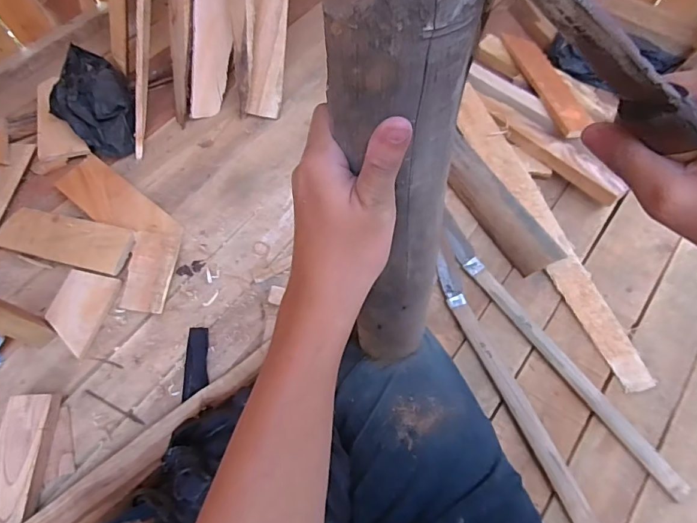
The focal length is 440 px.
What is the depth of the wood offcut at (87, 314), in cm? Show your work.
Edge pixels: (118, 279), (74, 356)
Real size ~ 14.9 cm
Apparent size = sqrt((118 - 74)**2 + (356 - 279)**2) = 89 px
Depth = focal length * real size / apparent size = 440 * 14.9 / 89 = 73.7 cm
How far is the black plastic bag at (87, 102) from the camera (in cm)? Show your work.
Edge pixels: (59, 76), (135, 151)
Real size ~ 21.7 cm
Apparent size = sqrt((135 - 59)**2 + (151 - 76)**2) = 107 px
Depth = focal length * real size / apparent size = 440 * 21.7 / 107 = 89.2 cm
